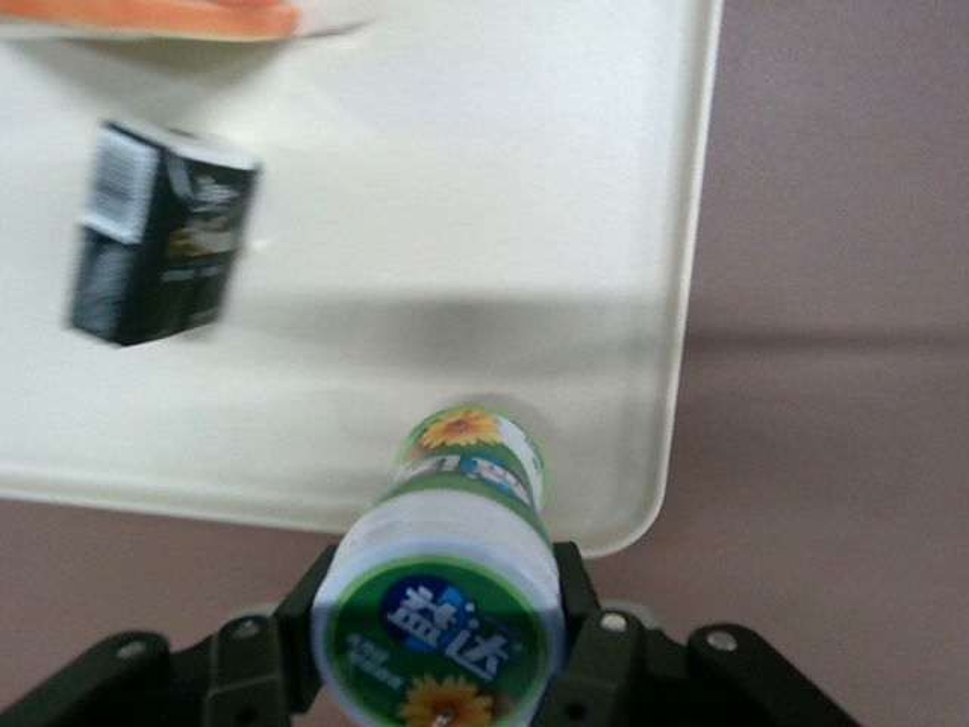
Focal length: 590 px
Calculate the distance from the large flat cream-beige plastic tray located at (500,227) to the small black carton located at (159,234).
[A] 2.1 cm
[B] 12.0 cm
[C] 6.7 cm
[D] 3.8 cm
[B] 12.0 cm
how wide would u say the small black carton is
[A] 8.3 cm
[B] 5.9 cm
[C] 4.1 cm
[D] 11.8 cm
[B] 5.9 cm
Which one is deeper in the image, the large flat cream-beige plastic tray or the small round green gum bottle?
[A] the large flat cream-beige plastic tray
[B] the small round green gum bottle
[A] the large flat cream-beige plastic tray
